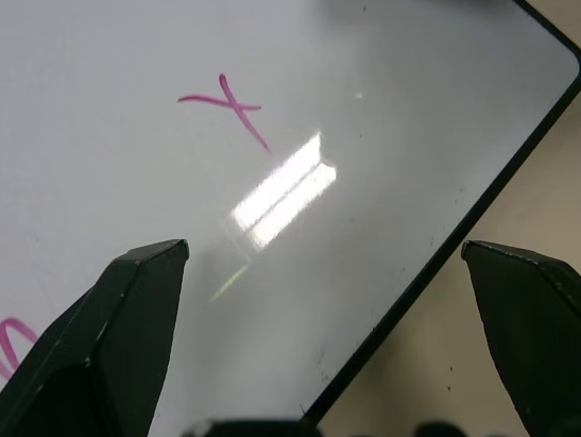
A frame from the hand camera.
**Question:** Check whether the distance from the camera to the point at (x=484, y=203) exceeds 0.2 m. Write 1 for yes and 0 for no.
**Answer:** 0

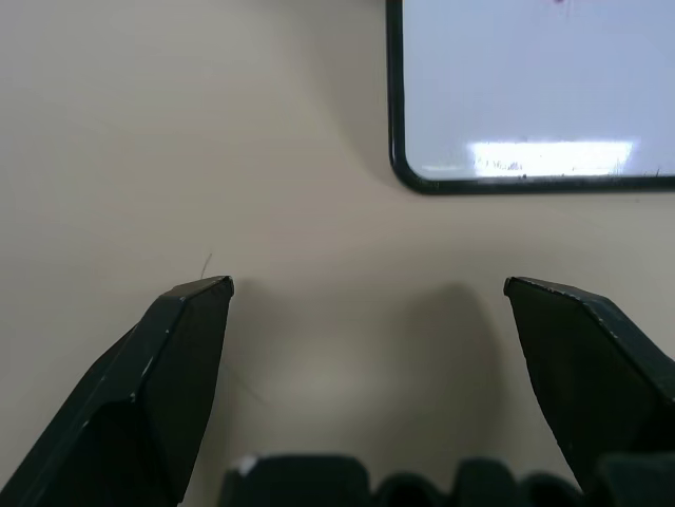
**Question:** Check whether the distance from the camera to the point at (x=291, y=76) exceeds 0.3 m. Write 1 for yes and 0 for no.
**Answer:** 0

